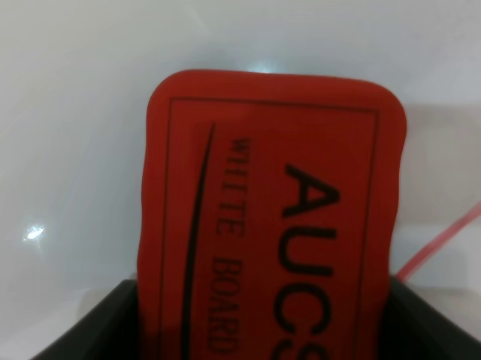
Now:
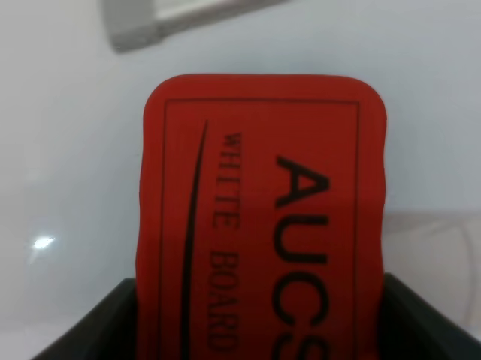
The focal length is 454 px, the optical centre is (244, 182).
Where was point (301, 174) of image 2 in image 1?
moved
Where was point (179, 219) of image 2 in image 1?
moved
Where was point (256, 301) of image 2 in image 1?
moved
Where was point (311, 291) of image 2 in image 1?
moved
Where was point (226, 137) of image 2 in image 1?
moved
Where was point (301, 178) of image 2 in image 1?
moved
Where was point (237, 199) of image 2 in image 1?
moved
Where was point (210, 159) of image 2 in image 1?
moved
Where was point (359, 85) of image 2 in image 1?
moved
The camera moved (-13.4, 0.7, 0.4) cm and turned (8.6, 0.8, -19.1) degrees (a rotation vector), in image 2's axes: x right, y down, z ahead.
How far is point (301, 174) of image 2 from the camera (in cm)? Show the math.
In image 1: it moved, so can't triangulate
Depth by eye ≈ 9.2 cm
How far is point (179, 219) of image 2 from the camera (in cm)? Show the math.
In image 1: it moved, so can't triangulate
Depth by eye ≈ 9.3 cm
